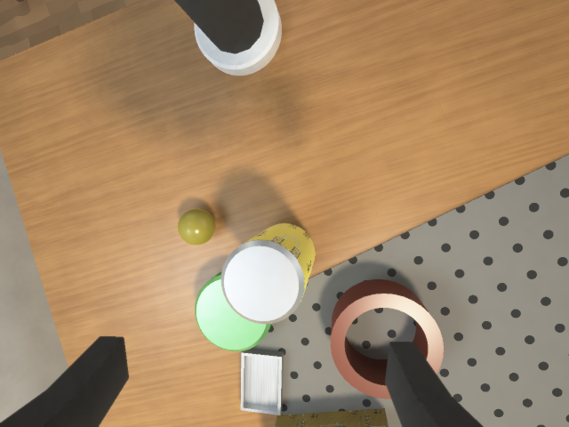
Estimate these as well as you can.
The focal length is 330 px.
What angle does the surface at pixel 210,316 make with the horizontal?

0 degrees

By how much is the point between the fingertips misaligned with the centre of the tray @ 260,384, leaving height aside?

16.2 centimeters

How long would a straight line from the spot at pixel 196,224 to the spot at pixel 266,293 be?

13.1 centimeters

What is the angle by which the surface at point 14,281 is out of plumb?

0 degrees

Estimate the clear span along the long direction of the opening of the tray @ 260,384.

6.2 centimeters

